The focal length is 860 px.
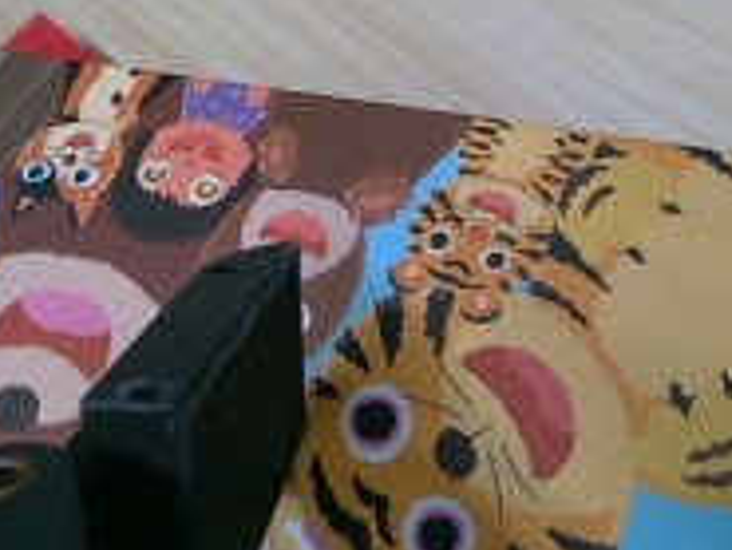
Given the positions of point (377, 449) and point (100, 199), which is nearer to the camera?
point (377, 449)

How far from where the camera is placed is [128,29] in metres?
0.196

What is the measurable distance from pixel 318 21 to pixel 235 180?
79 mm

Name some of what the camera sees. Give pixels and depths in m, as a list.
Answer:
- book (377,358): 0.095 m

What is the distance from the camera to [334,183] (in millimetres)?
107

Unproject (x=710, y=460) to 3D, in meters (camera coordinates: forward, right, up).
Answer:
(0.082, 0.034, -0.018)

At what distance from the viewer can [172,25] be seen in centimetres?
19.2

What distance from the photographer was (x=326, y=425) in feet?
0.309

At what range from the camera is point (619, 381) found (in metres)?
0.088

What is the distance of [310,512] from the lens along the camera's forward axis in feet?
0.298

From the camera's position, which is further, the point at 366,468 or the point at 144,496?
the point at 366,468

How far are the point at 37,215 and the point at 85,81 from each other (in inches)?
0.95

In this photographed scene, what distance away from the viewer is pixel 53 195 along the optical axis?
120 millimetres

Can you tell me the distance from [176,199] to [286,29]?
8.1cm

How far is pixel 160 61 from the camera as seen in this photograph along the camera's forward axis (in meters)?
0.189

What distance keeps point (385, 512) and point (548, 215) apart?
3.7cm

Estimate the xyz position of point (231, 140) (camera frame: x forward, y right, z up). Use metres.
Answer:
(0.116, -0.017, 0.018)
